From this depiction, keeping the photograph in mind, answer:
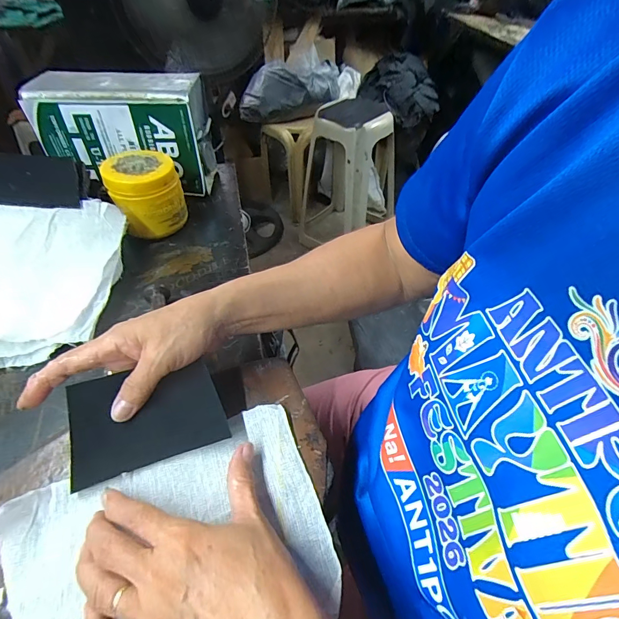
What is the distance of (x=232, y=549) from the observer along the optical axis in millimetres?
221

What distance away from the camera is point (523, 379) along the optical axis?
0.605ft

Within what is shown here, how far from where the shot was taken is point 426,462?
9.21 inches

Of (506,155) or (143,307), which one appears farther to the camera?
(143,307)

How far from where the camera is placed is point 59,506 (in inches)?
10.72

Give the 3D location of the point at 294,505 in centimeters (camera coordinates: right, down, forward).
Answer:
(-1.1, 14.4, 27.7)

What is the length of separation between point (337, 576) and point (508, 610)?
0.377 ft

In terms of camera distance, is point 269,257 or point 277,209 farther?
point 277,209

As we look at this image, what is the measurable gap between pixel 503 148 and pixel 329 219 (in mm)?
1677

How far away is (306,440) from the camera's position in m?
0.313

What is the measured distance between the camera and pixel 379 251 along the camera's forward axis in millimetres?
368

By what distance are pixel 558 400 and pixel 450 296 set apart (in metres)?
0.080

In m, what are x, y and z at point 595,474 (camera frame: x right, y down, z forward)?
(0.118, 0.068, 0.155)

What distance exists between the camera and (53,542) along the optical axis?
0.258 metres

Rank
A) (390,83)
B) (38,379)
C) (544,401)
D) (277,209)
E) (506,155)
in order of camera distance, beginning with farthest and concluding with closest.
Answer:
(277,209) > (390,83) > (38,379) > (506,155) > (544,401)

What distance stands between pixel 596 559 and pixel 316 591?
173 millimetres

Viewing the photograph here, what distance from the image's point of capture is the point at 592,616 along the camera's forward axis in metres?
0.142

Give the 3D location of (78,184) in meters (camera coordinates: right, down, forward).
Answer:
(-0.277, -0.149, 0.450)

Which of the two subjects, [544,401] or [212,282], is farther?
[212,282]

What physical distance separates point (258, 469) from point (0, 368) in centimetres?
29.3

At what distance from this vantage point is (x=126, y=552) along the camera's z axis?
0.223 meters

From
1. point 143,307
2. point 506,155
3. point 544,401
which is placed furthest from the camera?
point 143,307

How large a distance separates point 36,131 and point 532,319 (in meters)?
0.690
